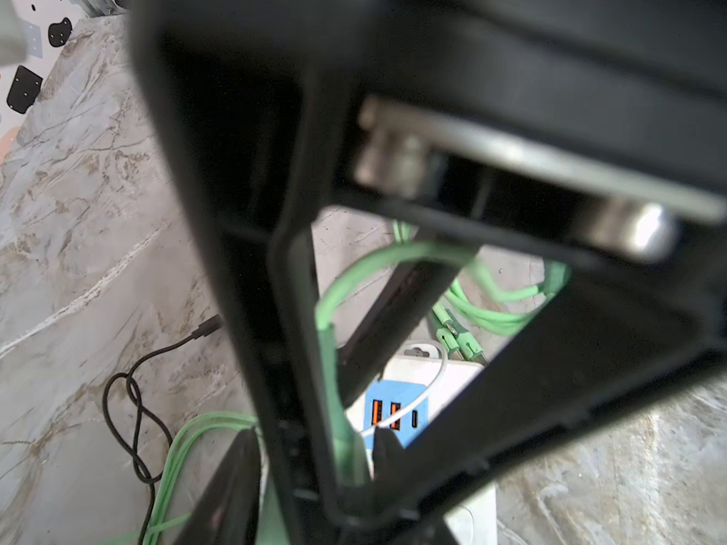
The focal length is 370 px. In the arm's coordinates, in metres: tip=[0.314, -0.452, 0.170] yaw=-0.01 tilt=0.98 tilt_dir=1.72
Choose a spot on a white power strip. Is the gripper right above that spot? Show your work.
White power strip: pixel (408, 377)
Spot straight below the gripper: (378, 449)
Gap right in the image ≈ 0.023 m
Gap up in the image ≈ 0.033 m
Image right, in the arm's axes = (cos(yaw), sin(yaw)) = (cos(-0.01), sin(-0.01)) = (1.000, -0.010)
Image up, in the arm's axes = (-sin(yaw), cos(yaw)) = (0.010, 1.000)
Move = gap right * image right + gap up * image up = 0.023 * (1.000, -0.010) + 0.033 * (0.010, 1.000) = (0.023, 0.033) m
Target = tip + move = (0.314, -0.452) + (0.023, 0.033) = (0.337, -0.419) m
Length of the move = sqrt(0.023^2 + 0.033^2) = 0.040 m
Lined up (within 0.02 m)? 0.040 >= 0.02, so no
